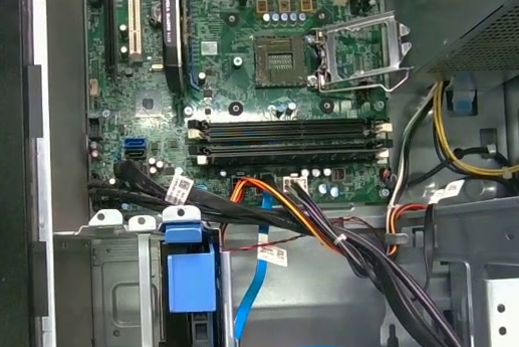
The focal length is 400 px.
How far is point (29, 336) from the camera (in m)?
0.16
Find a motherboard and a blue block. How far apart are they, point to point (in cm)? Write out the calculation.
Motherboard: pixel (221, 83), depth ≈ 32.8 cm
Blue block: pixel (190, 271), depth ≈ 18.1 cm
Difference across the image ≈ 14.1 cm
Depth difference = 32.8 - 18.1 = 14.7 cm
Distance = sqrt(difference across the image^2 + depth difference^2) = sqrt(14.1^2 + 14.7^2) = 20.4 cm
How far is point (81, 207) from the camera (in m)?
0.29
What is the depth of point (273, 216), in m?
0.27
